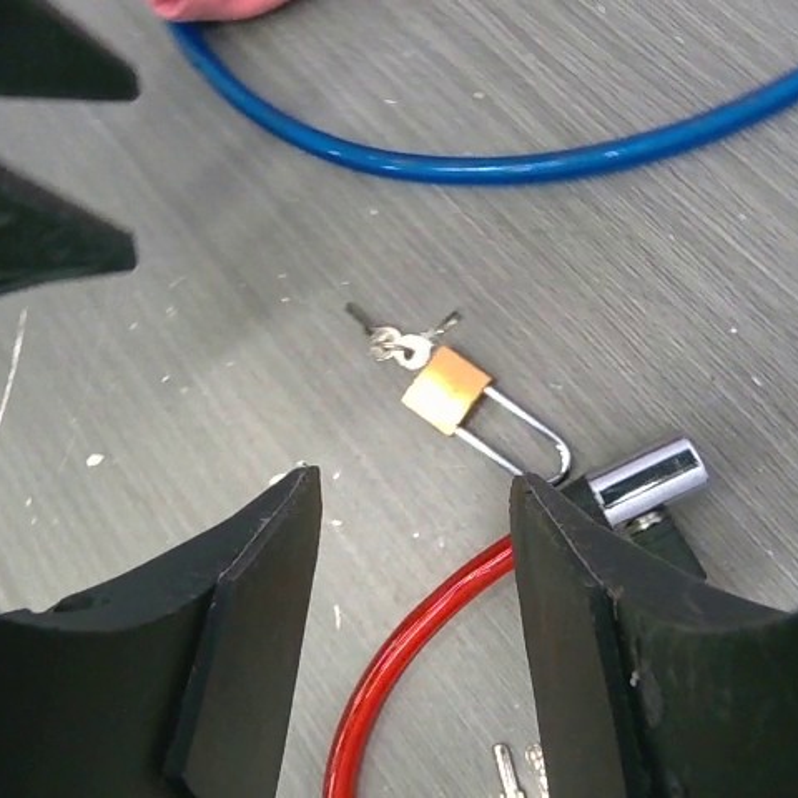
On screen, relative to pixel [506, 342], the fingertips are lower.
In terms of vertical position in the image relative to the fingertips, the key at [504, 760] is further down.
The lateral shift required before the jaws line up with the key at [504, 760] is 35 mm right.
